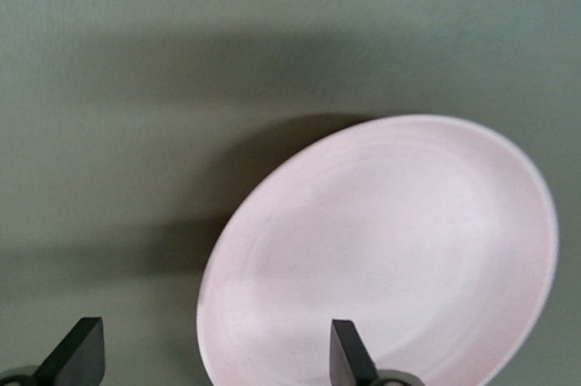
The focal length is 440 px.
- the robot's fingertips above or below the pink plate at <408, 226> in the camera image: below
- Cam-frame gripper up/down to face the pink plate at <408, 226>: up
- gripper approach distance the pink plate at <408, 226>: 9 cm
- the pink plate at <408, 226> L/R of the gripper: right
